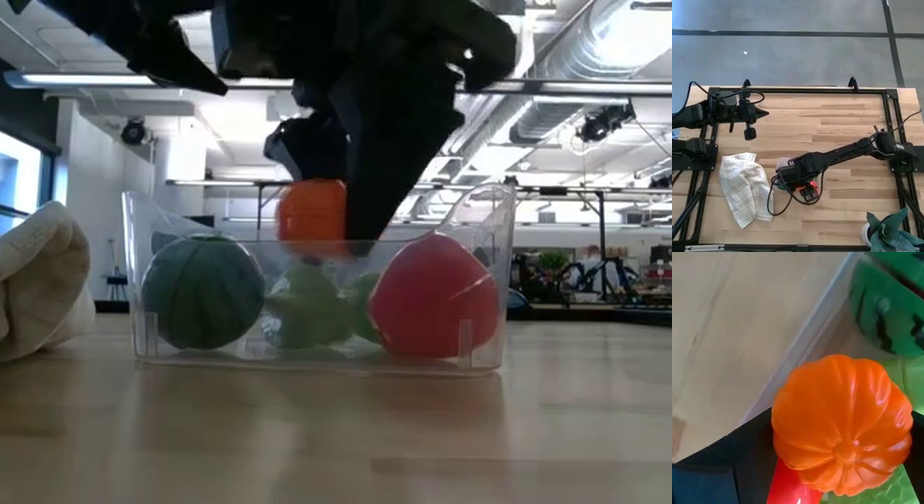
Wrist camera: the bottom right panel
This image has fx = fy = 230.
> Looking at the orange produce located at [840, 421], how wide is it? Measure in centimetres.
The width across the orange produce located at [840, 421] works out to 4.9 centimetres.
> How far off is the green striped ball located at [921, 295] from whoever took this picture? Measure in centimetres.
The green striped ball located at [921, 295] lies at roughly 9.7 centimetres from the camera.
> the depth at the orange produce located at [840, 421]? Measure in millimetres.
The orange produce located at [840, 421] has a depth from the camera of 74 millimetres.
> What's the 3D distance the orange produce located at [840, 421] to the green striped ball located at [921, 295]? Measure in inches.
The real-world distance between the orange produce located at [840, 421] and the green striped ball located at [921, 295] is approximately 2.5 inches.
